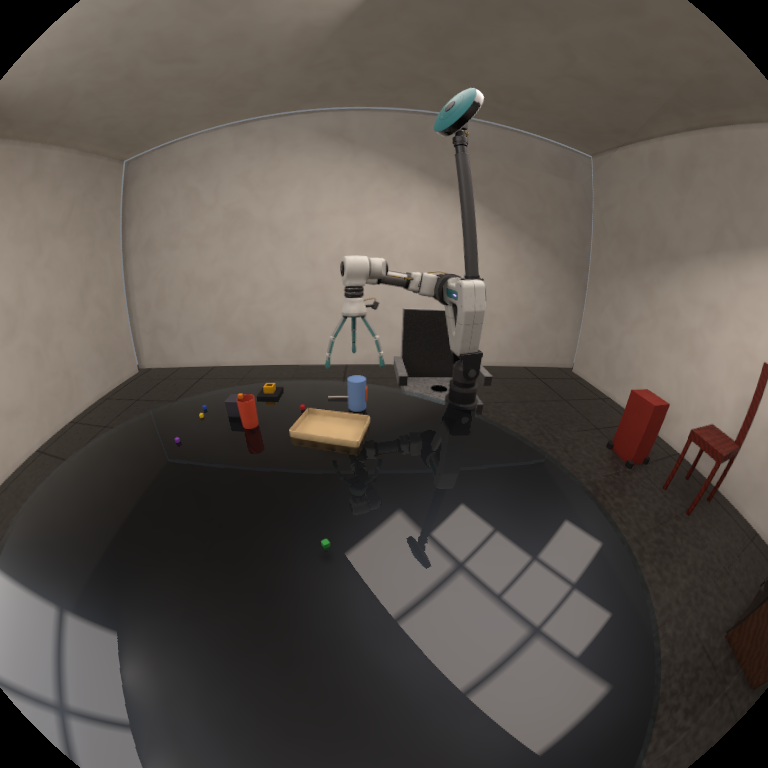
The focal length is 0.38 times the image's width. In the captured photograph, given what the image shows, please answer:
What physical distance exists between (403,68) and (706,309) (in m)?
3.389

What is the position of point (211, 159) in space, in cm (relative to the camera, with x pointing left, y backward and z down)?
(210.5, -242.1, -273.9)

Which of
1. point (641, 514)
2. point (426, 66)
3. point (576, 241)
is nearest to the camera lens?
point (641, 514)

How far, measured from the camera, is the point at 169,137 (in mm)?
2002

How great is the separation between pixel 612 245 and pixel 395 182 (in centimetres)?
272.3

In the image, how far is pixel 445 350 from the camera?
190.9 cm

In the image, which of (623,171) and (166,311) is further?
(166,311)

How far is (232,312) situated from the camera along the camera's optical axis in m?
3.257

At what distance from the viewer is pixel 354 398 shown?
100.7cm

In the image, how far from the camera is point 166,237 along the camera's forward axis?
2.755m

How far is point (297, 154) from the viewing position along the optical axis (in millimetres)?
2544

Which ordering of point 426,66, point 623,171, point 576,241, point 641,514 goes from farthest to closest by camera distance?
point 576,241 → point 623,171 → point 426,66 → point 641,514

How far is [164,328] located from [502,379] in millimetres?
4492

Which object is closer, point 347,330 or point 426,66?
point 426,66

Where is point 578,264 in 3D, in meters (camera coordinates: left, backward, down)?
(-2.654, -3.189, -1.631)

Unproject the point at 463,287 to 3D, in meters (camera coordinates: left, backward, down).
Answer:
(-0.264, -0.921, -0.320)

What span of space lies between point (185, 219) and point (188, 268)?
25.71 inches

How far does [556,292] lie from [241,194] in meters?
4.152

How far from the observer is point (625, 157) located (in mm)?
1863

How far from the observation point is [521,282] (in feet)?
10.800

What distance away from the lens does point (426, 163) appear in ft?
8.780

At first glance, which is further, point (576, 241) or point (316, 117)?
point (576, 241)

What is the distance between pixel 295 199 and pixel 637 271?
3929mm
